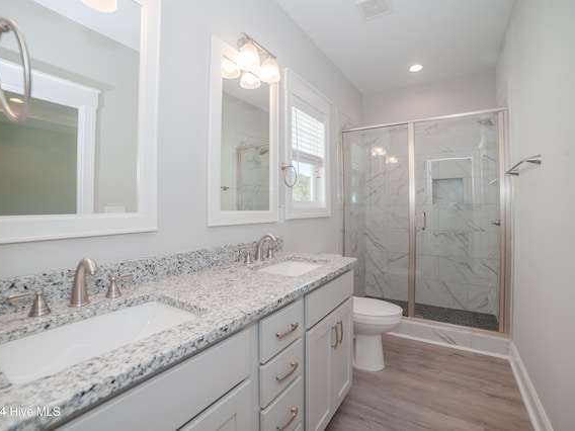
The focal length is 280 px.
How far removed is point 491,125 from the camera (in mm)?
2467

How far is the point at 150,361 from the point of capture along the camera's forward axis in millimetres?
549

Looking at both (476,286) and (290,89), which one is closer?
(290,89)

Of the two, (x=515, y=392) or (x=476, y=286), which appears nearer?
(x=515, y=392)

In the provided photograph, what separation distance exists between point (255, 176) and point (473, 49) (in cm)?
236

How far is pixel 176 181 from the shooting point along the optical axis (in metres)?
1.24

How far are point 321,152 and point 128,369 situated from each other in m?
2.21

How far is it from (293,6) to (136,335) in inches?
86.1

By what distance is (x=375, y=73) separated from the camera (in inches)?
115

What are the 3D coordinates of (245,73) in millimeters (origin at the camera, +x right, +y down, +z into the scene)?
(-238, -812, 1604)

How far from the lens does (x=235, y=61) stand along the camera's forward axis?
1.54 m

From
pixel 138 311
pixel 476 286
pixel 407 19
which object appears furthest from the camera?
pixel 476 286

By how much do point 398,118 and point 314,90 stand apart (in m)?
1.49

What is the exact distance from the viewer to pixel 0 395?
17.3 inches

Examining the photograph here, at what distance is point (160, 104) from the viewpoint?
3.84 feet

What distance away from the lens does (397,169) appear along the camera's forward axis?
3.03m

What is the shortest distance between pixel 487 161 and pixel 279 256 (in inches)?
86.2

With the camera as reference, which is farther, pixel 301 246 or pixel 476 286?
pixel 476 286

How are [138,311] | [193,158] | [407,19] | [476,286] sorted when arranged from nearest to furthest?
1. [138,311]
2. [193,158]
3. [407,19]
4. [476,286]

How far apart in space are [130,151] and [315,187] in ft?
5.15

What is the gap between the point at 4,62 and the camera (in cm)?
80

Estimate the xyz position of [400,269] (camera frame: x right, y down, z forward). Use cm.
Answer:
(124, 59, 304)

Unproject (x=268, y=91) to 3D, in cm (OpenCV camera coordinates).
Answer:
(-12, -80, 180)
